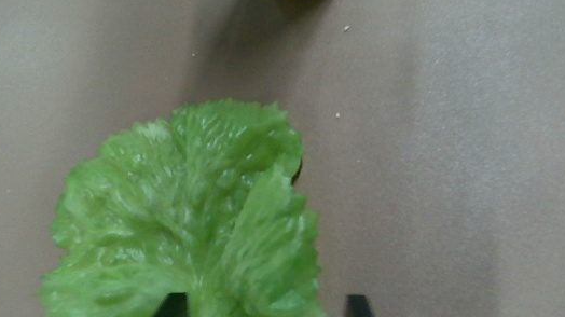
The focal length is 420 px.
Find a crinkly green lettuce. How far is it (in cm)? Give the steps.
Pixel: (188, 238)
Endpoints: (43, 279), (316, 251)
Size in pixels = sqrt((316 - 43)^2 + (279 - 251)^2) = 274 px
True size: about 10.7 cm
Depth = focal length * true size / size in pixels = 420 * 10.7 / 274 = 16.4 cm
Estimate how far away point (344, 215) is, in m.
0.17
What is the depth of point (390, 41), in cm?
18.4
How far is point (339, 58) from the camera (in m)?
0.19
